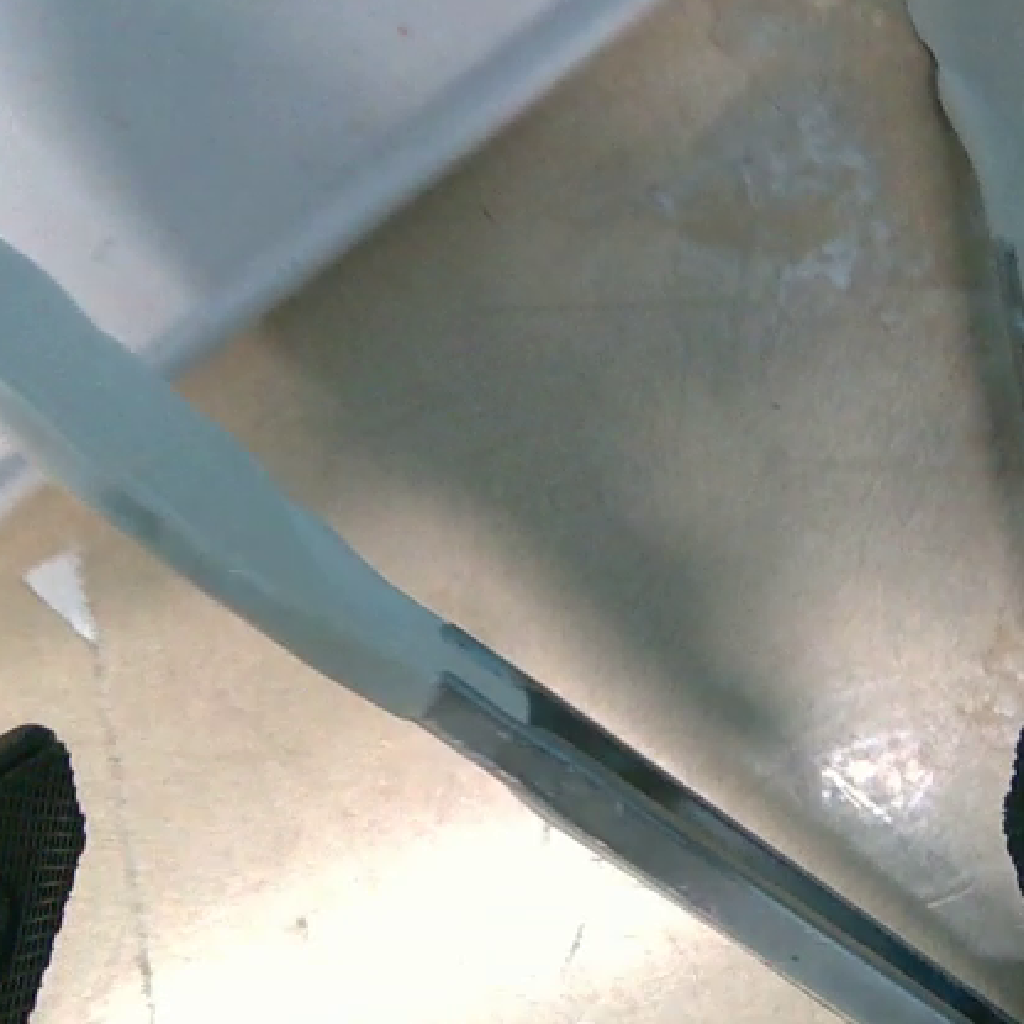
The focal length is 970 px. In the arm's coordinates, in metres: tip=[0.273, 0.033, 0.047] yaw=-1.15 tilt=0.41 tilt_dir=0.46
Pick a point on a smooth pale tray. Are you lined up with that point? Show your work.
Smooth pale tray: at (188, 70)
Where the gripper would land: (543, 725)
Error right in the picture ≈ -0.049 m
Error up in the picture ≈ 0.082 m
Picture right, in the arm's axes = (cos(yaw), sin(yaw)) = (cos(-1.15), sin(-1.15)) = (0.408, -0.913)
Picture up, in the arm's axes = (-sin(yaw), cos(yaw)) = (0.913, 0.408)
Move = error right × picture right + error up × picture up = -0.049 × (0.408, -0.913) + 0.082 × (0.913, 0.408) = (0.055, 0.078) m
New position = tip + move = (0.273, 0.033) + (0.055, 0.078) = (0.328, 0.111) m
Distance to move = √(0.055² + 0.078²) = 0.095 m
Lined up (within 0.02 m)? 0.095 ≥ 0.02, so no
